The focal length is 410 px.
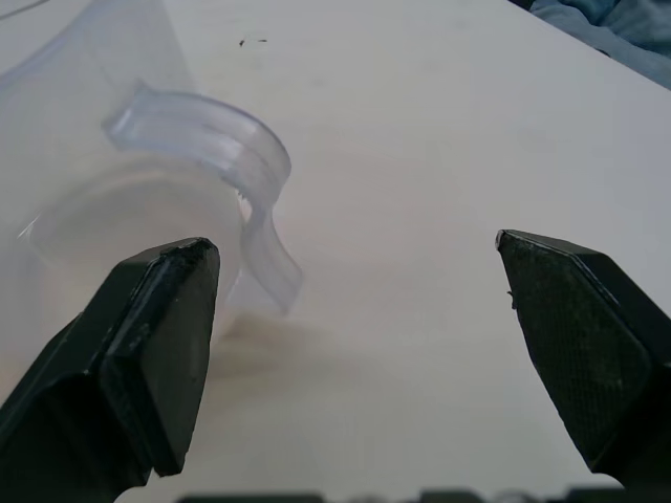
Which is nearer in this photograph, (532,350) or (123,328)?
(123,328)

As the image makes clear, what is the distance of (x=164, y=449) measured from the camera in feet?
0.21

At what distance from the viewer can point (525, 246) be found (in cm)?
8.8

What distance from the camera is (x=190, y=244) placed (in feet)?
0.28

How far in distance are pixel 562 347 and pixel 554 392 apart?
0.42 inches

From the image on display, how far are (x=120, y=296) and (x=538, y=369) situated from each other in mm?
81

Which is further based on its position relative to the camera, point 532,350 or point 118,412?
point 532,350

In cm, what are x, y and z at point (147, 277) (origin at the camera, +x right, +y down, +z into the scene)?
(-3.2, 0.5, 6.8)

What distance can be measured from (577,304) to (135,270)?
0.07m

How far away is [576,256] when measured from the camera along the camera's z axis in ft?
0.24

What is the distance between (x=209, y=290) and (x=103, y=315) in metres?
0.03

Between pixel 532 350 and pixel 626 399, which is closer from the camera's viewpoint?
pixel 626 399

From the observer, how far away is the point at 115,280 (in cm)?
6.7

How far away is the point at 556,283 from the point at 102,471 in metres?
0.08

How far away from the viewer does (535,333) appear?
85mm

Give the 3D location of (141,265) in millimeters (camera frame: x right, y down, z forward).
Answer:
(-34, 3, 70)

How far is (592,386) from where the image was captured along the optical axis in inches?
2.61

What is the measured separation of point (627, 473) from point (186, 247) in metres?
0.09

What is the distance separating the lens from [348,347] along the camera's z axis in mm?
130

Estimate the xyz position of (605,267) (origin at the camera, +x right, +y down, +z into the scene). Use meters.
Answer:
(0.046, 0.003, 0.070)

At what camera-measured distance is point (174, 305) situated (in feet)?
0.22
